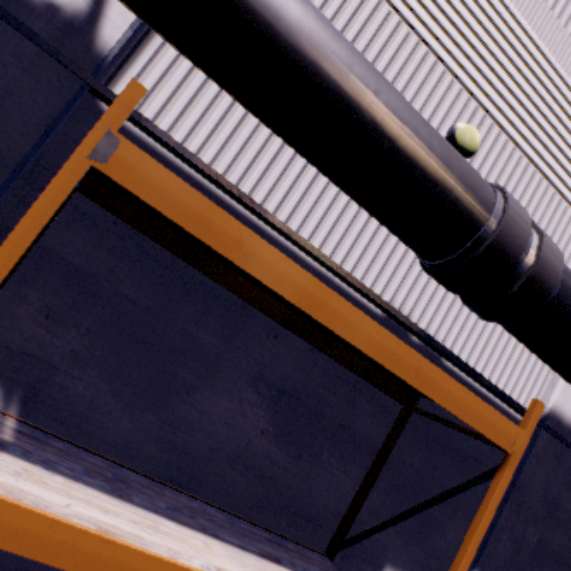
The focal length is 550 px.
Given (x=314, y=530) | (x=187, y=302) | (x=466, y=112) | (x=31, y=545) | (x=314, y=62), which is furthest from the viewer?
(x=466, y=112)

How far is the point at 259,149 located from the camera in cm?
599

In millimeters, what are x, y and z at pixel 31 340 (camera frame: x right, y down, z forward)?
(-2237, 499, 5319)

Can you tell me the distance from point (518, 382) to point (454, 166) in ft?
13.2

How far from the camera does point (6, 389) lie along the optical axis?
5.27m

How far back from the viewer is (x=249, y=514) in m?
6.19

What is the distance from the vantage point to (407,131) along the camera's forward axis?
4816 mm

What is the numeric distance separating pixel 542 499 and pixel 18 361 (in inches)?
275

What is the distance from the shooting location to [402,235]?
213 inches

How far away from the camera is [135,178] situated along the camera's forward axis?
12.1 feet

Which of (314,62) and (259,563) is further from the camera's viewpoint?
(259,563)

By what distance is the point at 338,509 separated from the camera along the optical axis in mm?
6613

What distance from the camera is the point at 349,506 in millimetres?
6600

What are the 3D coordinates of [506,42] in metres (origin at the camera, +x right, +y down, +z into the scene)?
(3.01, -3.30, 7.16)

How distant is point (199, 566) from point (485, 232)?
379cm

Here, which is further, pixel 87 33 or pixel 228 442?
pixel 228 442

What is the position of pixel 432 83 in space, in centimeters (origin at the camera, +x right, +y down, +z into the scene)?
(186, -253, 675)

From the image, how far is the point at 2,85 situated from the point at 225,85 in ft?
6.03

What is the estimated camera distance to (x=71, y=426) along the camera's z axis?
5.48 metres

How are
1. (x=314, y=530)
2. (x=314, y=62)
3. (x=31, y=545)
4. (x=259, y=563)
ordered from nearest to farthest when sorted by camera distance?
(x=31, y=545) → (x=314, y=62) → (x=259, y=563) → (x=314, y=530)

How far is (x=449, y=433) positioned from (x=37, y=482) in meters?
5.02

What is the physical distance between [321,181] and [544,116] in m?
3.72
